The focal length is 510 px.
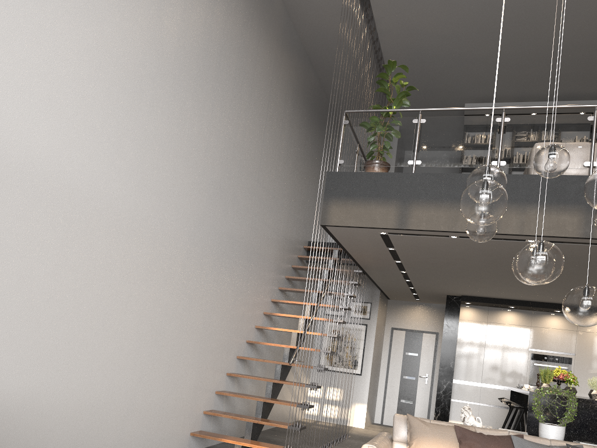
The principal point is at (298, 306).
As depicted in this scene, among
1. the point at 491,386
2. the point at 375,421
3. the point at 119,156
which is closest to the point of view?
the point at 119,156

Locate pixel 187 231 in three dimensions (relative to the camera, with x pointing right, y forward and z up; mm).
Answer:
(-1131, 5198, 772)

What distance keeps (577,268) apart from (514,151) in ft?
5.89

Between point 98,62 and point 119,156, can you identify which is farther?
point 119,156

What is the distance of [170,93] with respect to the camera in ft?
15.4

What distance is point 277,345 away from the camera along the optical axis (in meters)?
6.75

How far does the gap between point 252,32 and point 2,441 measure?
17.3 ft

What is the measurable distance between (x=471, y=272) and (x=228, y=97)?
3.89 m

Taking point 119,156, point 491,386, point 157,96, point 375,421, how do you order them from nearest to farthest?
1. point 119,156
2. point 157,96
3. point 491,386
4. point 375,421

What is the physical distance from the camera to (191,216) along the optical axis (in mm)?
5244

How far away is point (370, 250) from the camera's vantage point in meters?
6.46

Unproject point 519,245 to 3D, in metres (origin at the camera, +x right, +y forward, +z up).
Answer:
(2.29, 5.30, 0.64)

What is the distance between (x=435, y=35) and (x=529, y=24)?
1.21 meters

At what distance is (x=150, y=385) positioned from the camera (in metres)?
4.84

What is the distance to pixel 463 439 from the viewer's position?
4.17 metres

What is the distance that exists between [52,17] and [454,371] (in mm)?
8164

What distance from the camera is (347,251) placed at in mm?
6672

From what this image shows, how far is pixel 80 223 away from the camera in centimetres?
377

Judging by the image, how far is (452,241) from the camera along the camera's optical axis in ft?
18.1

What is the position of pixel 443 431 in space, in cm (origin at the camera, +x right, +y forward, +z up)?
(121, 426, -104)

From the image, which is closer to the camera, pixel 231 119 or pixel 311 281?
pixel 231 119

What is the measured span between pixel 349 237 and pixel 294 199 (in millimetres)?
2541

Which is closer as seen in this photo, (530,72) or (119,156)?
(119,156)
